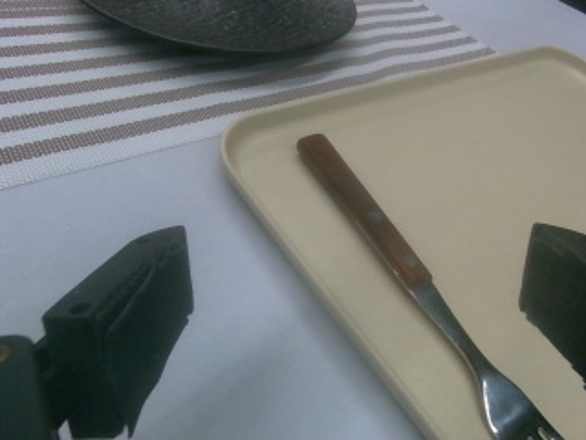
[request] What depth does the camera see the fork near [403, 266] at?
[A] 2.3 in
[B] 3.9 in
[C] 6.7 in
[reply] C
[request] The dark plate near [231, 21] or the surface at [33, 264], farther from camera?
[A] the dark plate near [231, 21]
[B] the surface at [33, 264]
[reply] A
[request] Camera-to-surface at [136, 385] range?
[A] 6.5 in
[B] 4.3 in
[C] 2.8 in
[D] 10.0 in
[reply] C
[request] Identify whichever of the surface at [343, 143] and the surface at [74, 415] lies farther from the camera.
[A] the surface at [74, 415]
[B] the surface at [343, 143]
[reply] B
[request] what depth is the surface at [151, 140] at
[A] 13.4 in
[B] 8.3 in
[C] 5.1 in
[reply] B
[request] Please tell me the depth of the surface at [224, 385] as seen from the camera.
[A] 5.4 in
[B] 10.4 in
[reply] A
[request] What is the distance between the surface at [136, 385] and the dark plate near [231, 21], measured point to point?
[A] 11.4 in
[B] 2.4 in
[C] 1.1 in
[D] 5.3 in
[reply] A
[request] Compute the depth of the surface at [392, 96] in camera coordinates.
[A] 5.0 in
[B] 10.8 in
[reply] B
